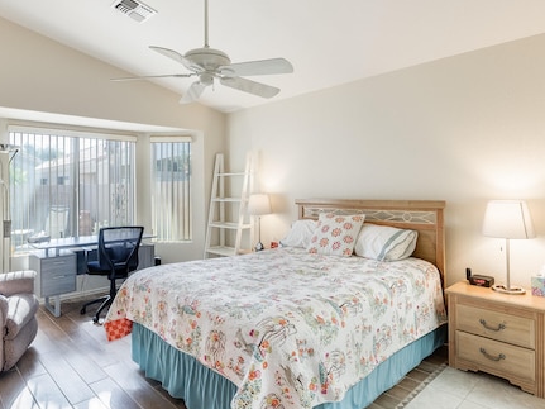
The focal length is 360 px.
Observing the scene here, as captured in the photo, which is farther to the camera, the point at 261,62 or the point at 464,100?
the point at 464,100

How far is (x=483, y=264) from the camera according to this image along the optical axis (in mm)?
3058

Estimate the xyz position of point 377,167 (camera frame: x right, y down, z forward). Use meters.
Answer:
(1.04, -0.37, 3.63)

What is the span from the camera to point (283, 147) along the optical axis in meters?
4.49

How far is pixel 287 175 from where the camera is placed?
4475 mm

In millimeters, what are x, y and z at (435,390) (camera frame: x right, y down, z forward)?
(1092, 1250, 2554)

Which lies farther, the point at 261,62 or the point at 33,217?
the point at 33,217

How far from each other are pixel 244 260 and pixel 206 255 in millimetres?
2127

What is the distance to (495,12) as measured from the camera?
97.4 inches

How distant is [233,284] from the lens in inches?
93.9

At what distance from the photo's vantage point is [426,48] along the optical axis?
301 cm

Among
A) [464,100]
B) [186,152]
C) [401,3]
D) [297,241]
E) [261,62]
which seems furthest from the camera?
[186,152]

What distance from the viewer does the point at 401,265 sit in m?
2.96

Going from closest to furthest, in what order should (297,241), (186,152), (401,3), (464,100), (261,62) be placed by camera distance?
(261,62) → (401,3) → (464,100) → (297,241) → (186,152)

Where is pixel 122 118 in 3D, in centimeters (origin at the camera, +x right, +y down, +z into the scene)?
(-181, -103, 410)

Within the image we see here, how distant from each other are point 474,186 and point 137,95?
12.3ft

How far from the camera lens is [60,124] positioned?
13.9ft

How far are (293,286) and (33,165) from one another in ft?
12.2

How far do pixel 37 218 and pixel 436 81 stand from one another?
182 inches

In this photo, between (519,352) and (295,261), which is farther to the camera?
(295,261)

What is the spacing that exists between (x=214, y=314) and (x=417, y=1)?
7.95 ft

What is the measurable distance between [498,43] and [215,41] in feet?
7.62

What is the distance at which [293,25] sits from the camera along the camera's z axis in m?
2.84
